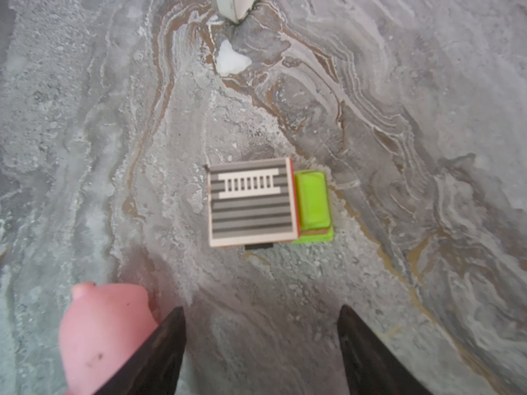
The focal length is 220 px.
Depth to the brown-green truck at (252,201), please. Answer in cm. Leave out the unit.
7.3
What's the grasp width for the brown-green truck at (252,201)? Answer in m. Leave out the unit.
0.026
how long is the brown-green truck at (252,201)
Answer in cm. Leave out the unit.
4.3
